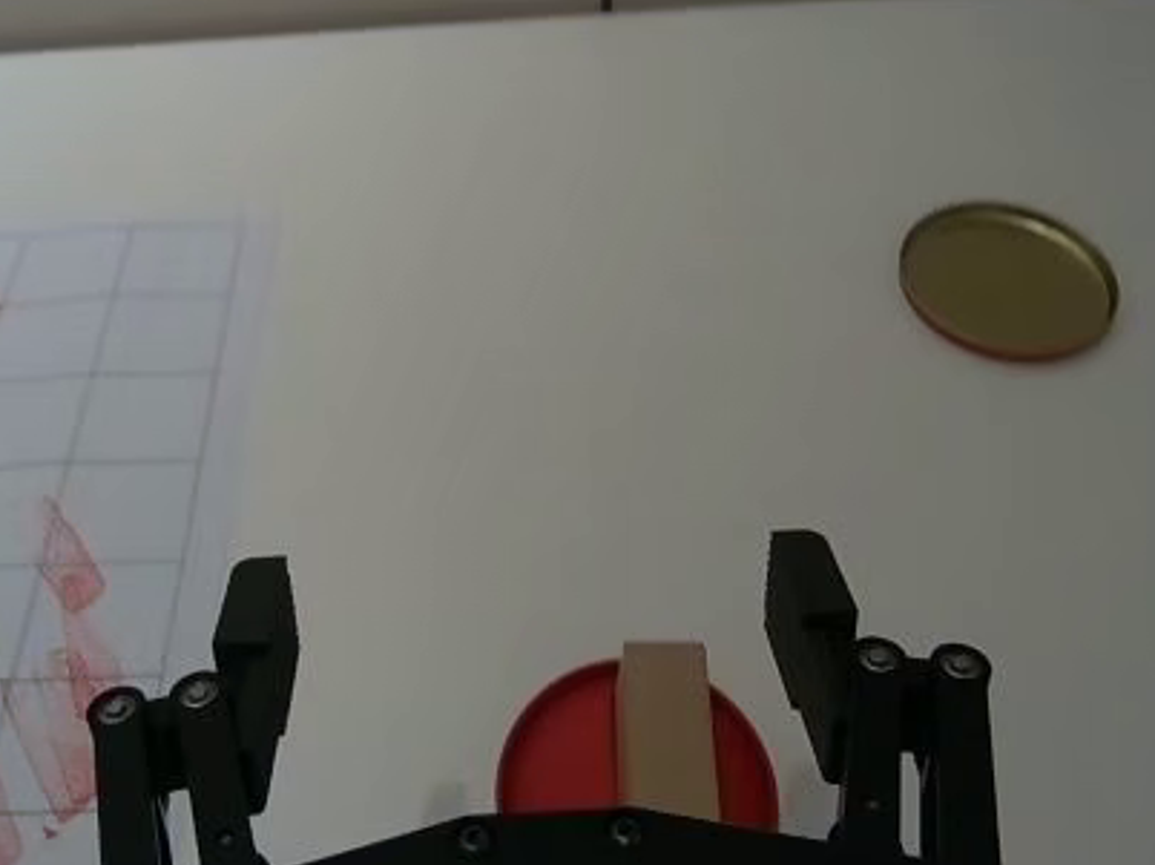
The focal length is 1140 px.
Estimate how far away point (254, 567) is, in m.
0.166
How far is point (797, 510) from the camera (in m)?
0.318
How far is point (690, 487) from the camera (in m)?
0.324
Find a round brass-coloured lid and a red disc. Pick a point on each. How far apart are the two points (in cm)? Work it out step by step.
Round brass-coloured lid: pixel (1004, 280), depth ~ 36.6 cm
Red disc: pixel (555, 762), depth ~ 26.9 cm
Gap across the image ~ 19.0 cm
Depth gap = 36.6 - 26.9 = 9.7 cm
Straight-line distance = sqrt(gap across the image**2 + depth gap**2) = sqrt(19.0**2 + 9.7**2) = 21.3 cm
